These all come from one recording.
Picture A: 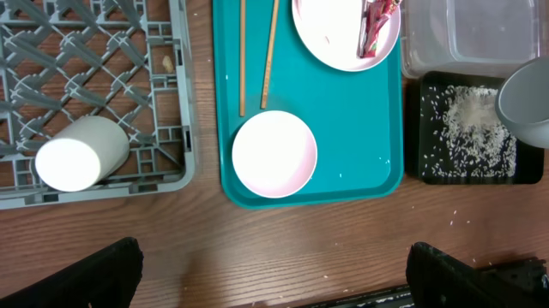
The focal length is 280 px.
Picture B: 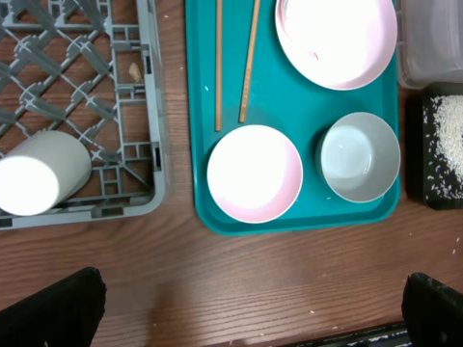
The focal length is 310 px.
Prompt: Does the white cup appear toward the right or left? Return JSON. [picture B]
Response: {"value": "left"}

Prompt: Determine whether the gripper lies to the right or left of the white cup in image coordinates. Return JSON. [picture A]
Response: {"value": "right"}

